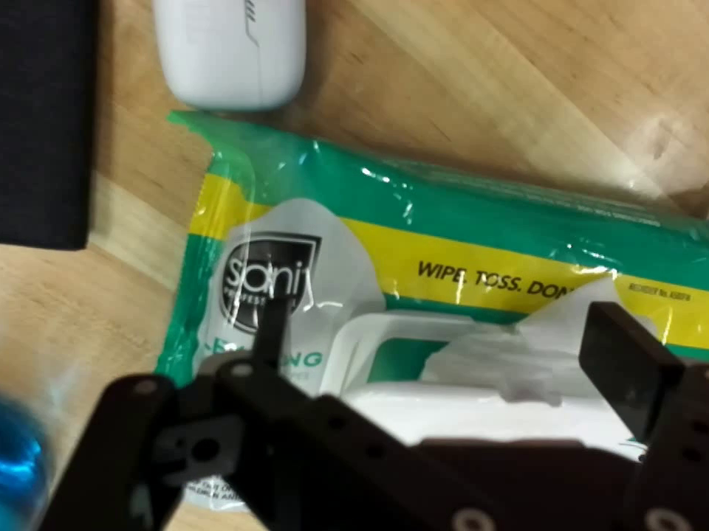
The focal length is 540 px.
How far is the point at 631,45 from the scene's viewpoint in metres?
0.210

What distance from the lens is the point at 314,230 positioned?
0.170m

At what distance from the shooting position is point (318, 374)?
18.5cm

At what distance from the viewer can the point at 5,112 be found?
0.584ft

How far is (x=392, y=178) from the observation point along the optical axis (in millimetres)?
171

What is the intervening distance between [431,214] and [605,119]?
98mm

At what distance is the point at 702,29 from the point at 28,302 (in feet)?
0.945

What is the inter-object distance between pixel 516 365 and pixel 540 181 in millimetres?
88

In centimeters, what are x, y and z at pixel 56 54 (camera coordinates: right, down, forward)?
(-9.7, -6.9, 17.5)

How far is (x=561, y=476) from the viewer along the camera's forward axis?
0.090 m

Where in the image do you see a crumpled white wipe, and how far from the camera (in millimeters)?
[517,354], 178 millimeters

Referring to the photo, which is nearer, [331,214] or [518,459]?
[518,459]

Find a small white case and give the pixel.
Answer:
(233, 51)

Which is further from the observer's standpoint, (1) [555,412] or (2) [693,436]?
(1) [555,412]

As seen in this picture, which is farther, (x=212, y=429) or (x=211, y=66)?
(x=211, y=66)

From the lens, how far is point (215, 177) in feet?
0.578

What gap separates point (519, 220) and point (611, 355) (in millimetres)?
53

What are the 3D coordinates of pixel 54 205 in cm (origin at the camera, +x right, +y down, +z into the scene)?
(-10.7, -2.2, 19.1)

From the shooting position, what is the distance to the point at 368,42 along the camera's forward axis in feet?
0.649
